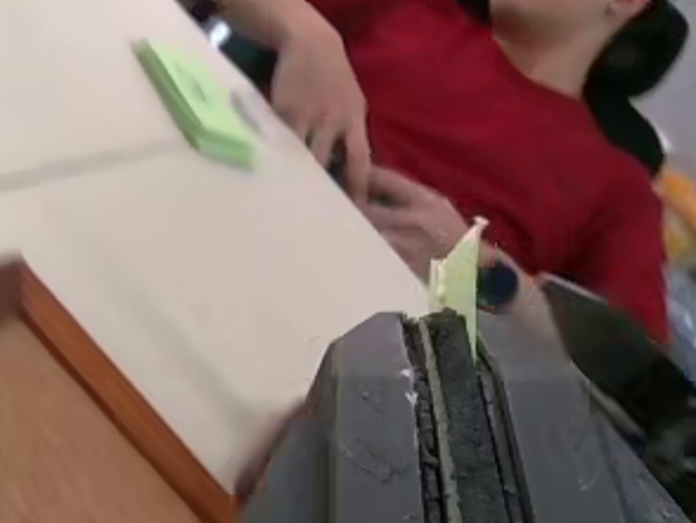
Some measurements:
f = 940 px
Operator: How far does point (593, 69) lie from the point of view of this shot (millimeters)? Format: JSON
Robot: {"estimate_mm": 1098}
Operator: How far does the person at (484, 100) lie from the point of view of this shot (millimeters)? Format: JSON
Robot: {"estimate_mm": 999}
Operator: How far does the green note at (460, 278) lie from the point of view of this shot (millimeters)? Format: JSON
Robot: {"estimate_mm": 106}
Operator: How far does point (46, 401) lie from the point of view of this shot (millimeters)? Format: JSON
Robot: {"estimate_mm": 277}
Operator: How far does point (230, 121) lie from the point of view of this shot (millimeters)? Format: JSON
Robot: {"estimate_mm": 582}
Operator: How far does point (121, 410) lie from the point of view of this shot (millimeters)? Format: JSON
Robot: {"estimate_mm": 299}
